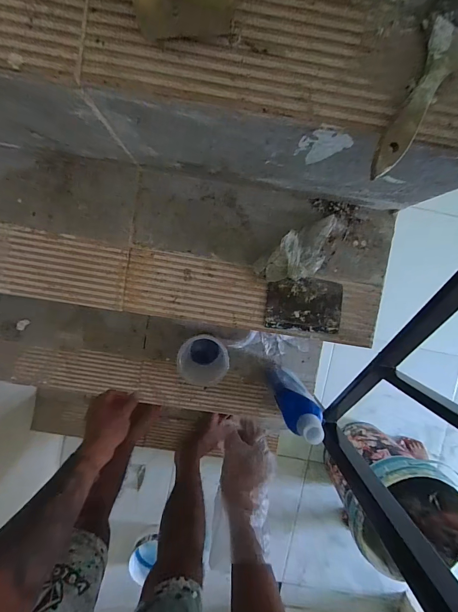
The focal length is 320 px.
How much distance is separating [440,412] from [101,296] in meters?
0.467

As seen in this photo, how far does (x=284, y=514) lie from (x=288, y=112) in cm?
140.3

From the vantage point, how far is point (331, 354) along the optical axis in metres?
1.179

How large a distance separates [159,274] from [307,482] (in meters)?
1.090

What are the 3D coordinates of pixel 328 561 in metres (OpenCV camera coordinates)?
(0.376, 0.967, 1.213)

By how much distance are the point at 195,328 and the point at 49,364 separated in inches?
13.12

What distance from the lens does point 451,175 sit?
343mm

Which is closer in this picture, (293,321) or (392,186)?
(392,186)

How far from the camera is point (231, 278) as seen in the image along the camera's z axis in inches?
19.60

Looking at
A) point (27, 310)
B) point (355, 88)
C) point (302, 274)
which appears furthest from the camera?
point (27, 310)

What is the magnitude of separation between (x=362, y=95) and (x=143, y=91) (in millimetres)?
185

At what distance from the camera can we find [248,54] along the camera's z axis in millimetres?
267

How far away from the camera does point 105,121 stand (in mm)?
326

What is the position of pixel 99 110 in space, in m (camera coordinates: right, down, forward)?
(-0.123, -0.186, 0.305)

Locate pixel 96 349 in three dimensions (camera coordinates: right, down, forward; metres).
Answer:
(-0.293, 0.095, 0.711)

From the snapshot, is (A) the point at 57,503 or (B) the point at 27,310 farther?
(B) the point at 27,310

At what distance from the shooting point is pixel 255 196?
49.1cm

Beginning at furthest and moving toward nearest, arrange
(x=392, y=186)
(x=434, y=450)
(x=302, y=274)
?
(x=434, y=450) → (x=302, y=274) → (x=392, y=186)

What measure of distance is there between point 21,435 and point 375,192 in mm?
1028

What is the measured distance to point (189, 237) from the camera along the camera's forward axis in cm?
49.1

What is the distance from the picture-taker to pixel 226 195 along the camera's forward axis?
19.37 inches

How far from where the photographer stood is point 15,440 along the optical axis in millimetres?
862

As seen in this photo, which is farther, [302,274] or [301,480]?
[301,480]
